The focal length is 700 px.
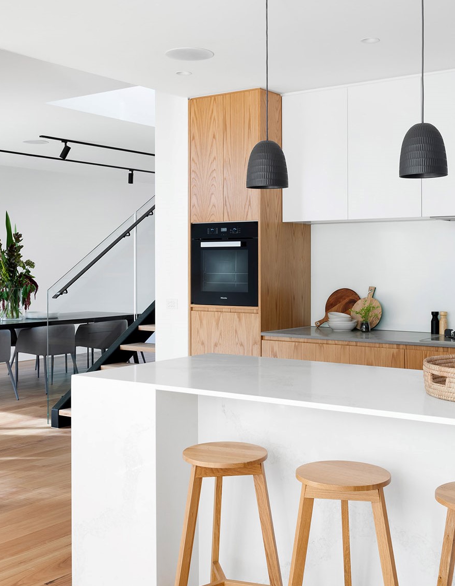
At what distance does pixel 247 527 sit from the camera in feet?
9.24

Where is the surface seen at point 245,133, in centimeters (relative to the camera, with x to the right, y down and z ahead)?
(12, -107, 464)

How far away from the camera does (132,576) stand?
2772 mm

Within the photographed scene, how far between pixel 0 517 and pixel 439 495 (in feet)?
8.48

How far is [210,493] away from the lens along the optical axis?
2901 mm

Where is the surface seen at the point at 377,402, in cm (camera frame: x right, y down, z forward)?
(48, 35, 223)

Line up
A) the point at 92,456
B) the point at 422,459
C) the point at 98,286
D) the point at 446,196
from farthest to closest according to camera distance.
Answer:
the point at 98,286 → the point at 446,196 → the point at 92,456 → the point at 422,459

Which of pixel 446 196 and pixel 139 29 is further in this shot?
pixel 446 196

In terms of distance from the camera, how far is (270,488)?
2767 millimetres

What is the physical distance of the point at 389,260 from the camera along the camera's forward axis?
4856 mm

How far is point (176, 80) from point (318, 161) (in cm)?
107

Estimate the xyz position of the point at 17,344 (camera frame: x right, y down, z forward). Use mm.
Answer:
(-2141, 526, 7171)

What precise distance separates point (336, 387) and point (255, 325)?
2.17 metres

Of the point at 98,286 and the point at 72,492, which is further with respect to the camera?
the point at 98,286

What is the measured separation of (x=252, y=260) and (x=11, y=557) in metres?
2.32

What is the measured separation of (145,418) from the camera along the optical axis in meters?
2.74

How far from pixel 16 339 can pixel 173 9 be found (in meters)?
5.08

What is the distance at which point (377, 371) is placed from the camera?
9.30 feet

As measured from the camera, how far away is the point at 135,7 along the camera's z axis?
3153 mm

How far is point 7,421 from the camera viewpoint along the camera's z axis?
6008mm

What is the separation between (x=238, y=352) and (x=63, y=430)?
1.90m

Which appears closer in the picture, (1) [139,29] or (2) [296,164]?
(1) [139,29]

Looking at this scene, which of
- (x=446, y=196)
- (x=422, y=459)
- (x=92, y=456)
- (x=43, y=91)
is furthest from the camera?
(x=43, y=91)
